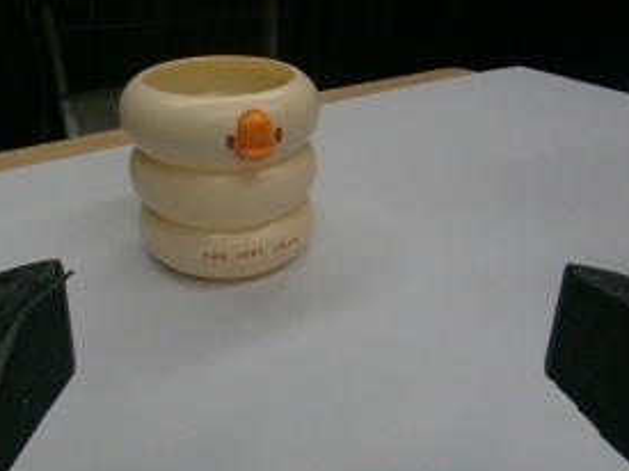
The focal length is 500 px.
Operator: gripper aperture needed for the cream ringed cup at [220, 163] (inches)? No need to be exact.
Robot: 4 in
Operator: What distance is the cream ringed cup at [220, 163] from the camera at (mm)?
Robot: 226 mm
